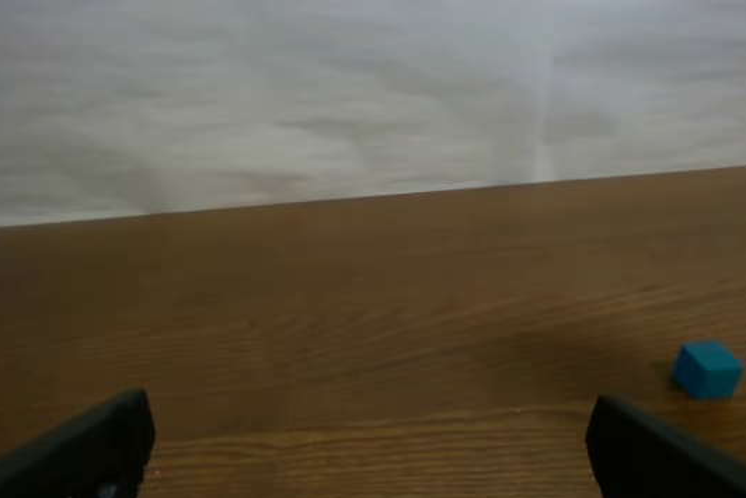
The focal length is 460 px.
Could you tell me how far to the left or right the blue cube is from the fingers? [millimeters] Answer in a sentence.
I'd say 213 millimeters right.

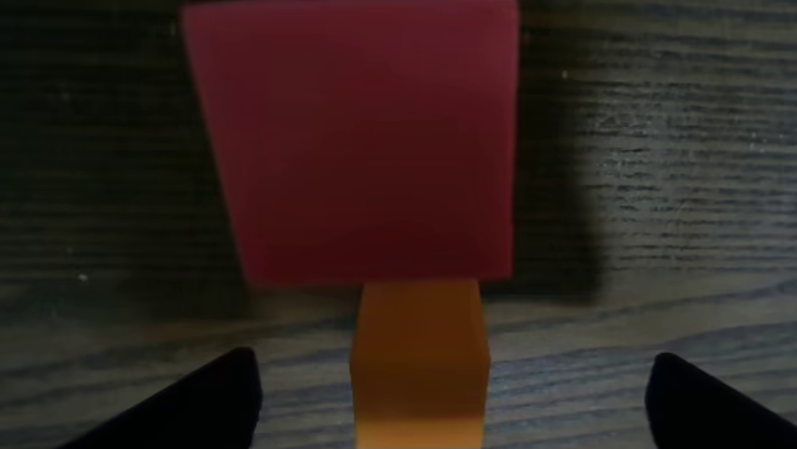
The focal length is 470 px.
Could you tell me how far to the left or right the orange cube at (x=418, y=379) is from the fingers? [millimeters] Answer in a sentence.
I'd say 5 millimeters left.

